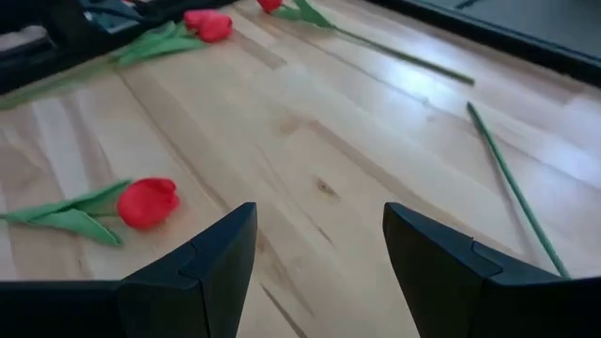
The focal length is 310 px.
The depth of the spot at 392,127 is 28.7 centimetres.
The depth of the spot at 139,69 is 40.0 centimetres.
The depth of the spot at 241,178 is 26.1 centimetres.
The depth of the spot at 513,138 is 26.6 centimetres.
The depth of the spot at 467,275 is 6.4 centimetres.
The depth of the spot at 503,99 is 30.0 centimetres.
